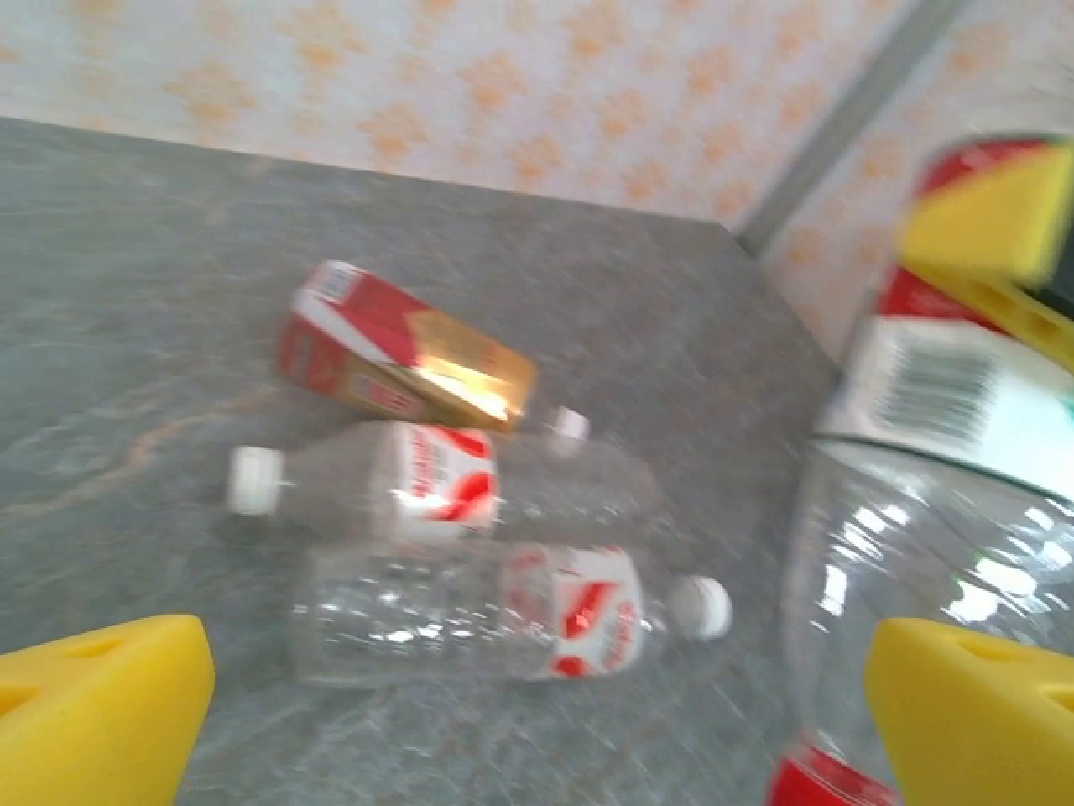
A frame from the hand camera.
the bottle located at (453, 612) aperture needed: 5.9 cm
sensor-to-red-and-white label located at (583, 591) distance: 30.5 cm
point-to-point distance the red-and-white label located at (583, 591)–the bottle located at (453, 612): 6.3 cm
